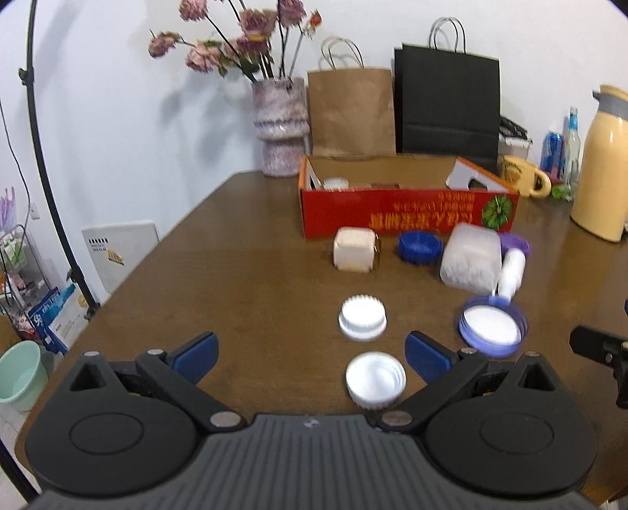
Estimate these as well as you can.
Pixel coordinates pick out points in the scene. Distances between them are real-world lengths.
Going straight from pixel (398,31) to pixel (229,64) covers 43.3cm.
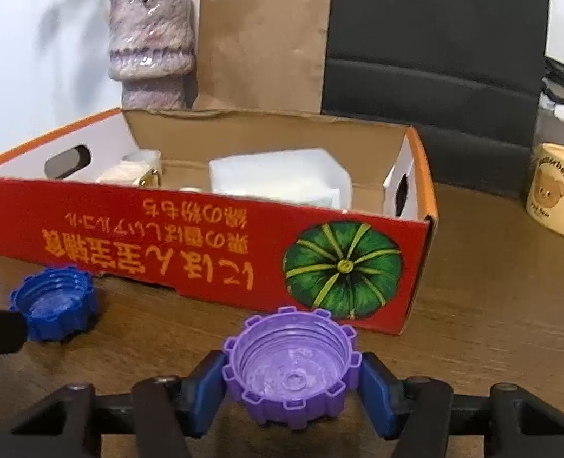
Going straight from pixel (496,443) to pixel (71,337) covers 21.1cm.
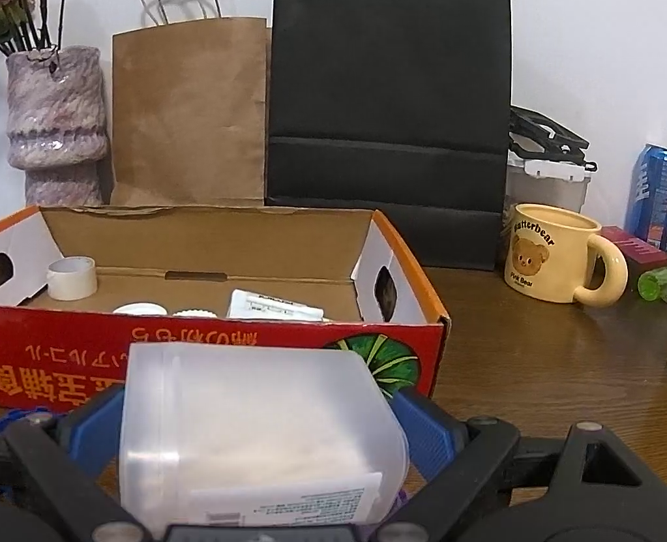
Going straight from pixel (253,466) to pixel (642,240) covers 66.9cm.
